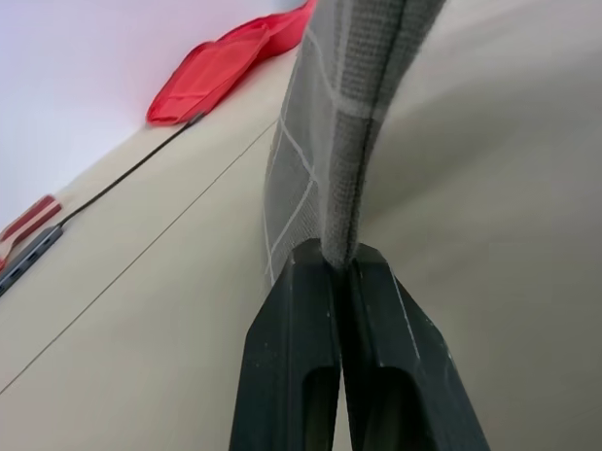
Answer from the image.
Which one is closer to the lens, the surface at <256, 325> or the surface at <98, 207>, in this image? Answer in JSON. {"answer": "surface at <256, 325>"}
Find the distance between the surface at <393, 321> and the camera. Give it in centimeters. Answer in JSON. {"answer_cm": 6.4}
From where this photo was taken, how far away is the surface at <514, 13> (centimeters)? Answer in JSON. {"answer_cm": 31.1}
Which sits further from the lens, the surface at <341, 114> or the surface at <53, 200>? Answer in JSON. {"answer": "surface at <53, 200>"}
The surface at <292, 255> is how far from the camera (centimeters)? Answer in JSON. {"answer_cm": 7.6}
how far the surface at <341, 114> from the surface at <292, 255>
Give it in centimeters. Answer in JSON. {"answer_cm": 2.9}
